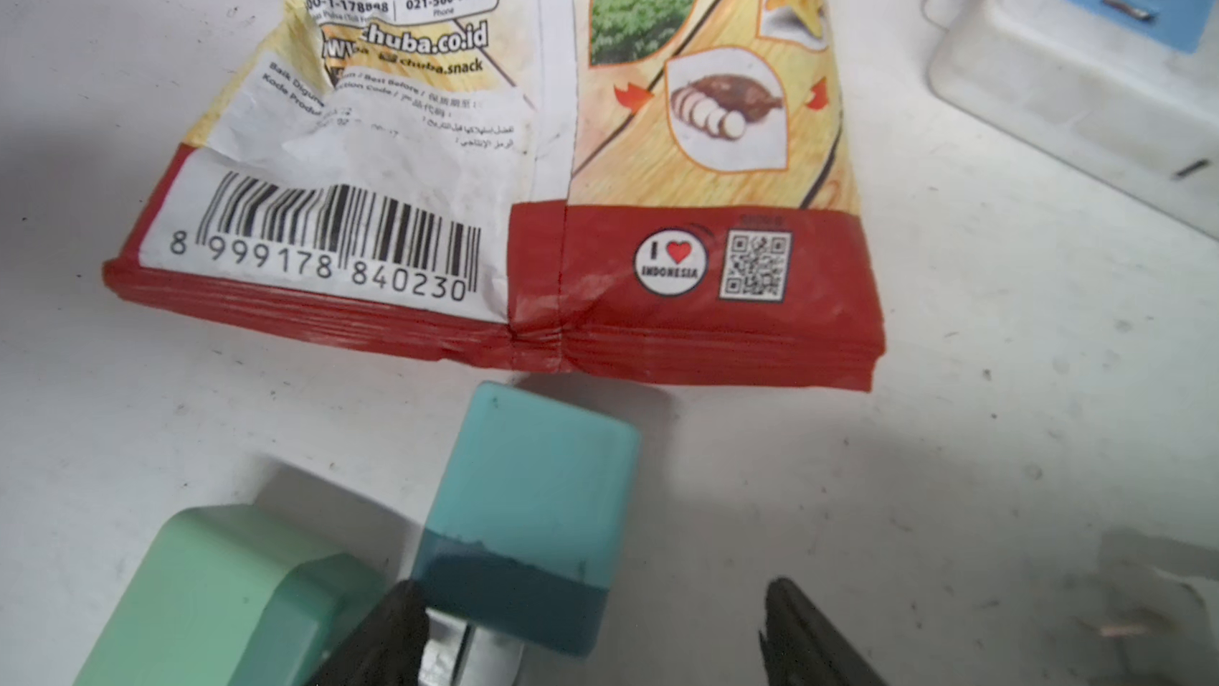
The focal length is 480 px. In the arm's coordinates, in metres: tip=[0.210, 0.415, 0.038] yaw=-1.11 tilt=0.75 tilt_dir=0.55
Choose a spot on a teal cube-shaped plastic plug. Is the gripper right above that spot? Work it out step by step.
Teal cube-shaped plastic plug: at (528, 500)
Where the gripper would land: (591, 600)
Gap right in the image ≈ -0.013 m
Gap up in the image ≈ 0.017 m
Image right, in the arm's axes = (cos(yaw), sin(yaw)) = (cos(-1.11), sin(-1.11)) = (0.445, -0.896)
Image up, in the arm's axes = (-sin(yaw), cos(yaw)) = (0.896, 0.445)
Move = gap right * image right + gap up * image up = -0.013 * (0.445, -0.896) + 0.017 * (0.896, 0.445) = (0.009, 0.019) m
Target = tip + move = (0.210, 0.415) + (0.009, 0.019) = (0.219, 0.434) m
Distance to move = sqrt(0.009^2 + 0.019^2) = 0.021 m
Lined up (within 0.02 m)? 0.021 >= 0.02, so no
